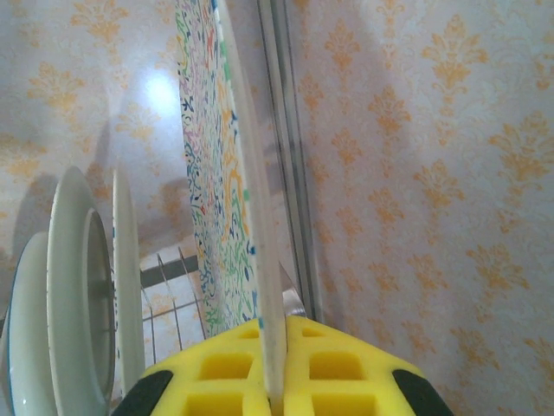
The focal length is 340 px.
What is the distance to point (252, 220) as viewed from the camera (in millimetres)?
63

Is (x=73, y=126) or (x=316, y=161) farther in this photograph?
(x=316, y=161)

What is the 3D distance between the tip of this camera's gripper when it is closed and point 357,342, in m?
0.026

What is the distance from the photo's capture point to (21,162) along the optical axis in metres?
0.397

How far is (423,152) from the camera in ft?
1.110

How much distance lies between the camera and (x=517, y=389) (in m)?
0.349

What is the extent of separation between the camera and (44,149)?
1.322ft

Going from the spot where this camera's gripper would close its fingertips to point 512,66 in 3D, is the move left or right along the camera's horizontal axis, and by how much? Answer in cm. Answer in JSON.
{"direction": "right", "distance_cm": 16.4}

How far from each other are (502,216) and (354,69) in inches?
8.40

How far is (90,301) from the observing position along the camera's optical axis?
251 millimetres

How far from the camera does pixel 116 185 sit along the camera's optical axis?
9.53 inches

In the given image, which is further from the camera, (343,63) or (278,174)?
(278,174)

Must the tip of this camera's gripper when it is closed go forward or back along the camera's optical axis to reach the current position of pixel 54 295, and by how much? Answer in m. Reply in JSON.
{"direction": "forward", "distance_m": 0.108}

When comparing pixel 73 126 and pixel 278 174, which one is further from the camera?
pixel 278 174

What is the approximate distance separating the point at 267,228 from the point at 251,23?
0.466m

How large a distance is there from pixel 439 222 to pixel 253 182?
1.118 ft

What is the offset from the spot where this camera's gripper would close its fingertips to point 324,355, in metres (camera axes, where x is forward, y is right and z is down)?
(-0.023, 0.009, -0.004)

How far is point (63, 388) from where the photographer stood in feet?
0.666

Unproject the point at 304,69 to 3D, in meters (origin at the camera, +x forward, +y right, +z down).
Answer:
(0.460, 0.032, -0.184)

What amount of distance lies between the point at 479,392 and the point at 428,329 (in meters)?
0.084

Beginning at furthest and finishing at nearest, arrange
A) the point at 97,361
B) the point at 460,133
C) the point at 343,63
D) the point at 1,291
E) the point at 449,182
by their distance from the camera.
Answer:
the point at 1,291
the point at 343,63
the point at 449,182
the point at 460,133
the point at 97,361

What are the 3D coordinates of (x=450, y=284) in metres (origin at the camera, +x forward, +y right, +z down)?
(0.376, 0.190, 0.089)

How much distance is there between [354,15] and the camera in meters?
0.346

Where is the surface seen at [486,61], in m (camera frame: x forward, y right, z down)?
(0.252, 0.155, -0.108)

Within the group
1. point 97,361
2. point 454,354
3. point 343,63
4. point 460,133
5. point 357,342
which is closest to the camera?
point 357,342

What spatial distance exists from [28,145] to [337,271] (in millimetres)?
494

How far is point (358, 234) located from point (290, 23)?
1.007ft
